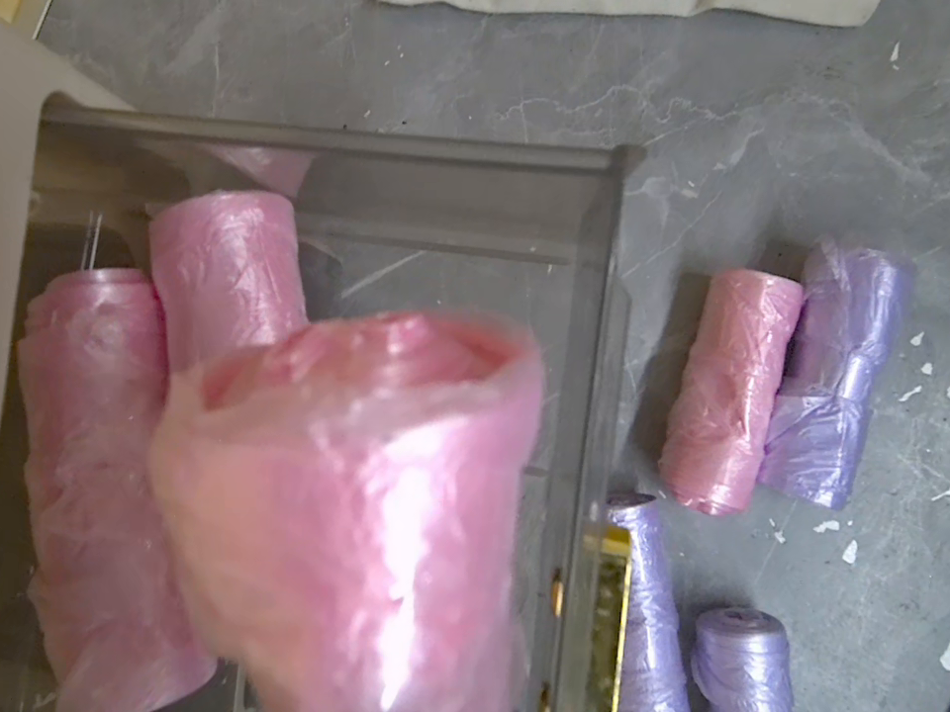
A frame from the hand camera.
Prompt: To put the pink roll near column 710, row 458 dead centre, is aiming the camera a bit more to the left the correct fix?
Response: no

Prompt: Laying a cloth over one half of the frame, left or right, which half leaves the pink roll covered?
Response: right

